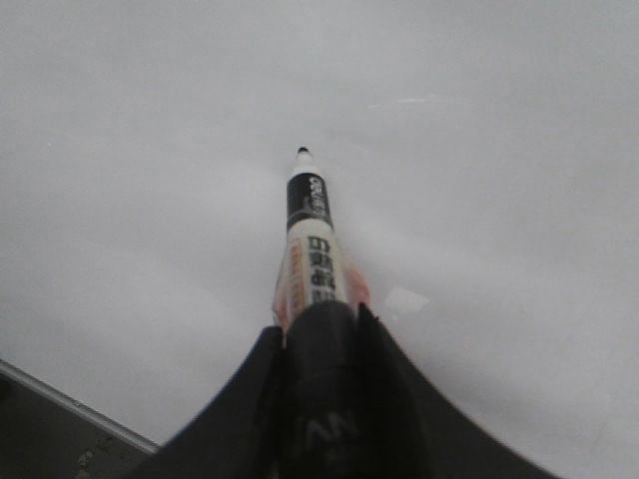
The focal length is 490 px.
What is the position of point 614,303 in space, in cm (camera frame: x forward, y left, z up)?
(20.7, -12.5, -3.2)

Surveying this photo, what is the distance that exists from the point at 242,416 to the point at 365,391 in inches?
0.85

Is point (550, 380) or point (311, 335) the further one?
point (550, 380)

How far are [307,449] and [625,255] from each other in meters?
0.181

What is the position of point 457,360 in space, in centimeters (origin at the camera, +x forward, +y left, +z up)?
(25.2, -7.2, -6.8)

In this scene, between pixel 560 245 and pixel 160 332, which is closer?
pixel 560 245

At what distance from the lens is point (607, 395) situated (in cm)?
22.6

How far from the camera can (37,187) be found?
12.83 inches

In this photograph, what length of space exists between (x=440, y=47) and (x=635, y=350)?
15.2cm

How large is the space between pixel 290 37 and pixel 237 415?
6.99 inches

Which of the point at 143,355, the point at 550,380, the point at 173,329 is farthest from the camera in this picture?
the point at 143,355

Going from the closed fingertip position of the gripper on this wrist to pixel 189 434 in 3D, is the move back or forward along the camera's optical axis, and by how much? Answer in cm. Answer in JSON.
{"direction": "back", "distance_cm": 4.3}

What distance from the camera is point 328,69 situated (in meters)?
0.214

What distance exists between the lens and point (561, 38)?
175 mm

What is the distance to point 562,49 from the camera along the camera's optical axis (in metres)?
0.176

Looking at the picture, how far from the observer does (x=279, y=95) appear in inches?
9.00

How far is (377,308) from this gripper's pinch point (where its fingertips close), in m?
0.146

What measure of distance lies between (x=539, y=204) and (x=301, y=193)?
103 millimetres

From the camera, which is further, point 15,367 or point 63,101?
point 15,367

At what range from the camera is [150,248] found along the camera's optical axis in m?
0.311

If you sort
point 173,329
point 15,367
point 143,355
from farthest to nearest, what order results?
point 15,367 > point 143,355 > point 173,329

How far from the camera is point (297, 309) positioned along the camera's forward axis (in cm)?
11.9

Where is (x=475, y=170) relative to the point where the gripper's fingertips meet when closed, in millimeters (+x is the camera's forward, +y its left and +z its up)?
(90, -64, 56)

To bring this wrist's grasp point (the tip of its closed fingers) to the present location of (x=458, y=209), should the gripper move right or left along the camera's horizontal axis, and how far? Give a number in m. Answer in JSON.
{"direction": "right", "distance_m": 0.060}

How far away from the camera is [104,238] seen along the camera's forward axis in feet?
1.057

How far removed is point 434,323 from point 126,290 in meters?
0.210

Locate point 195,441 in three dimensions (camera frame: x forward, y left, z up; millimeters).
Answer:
(71, 17, -31)
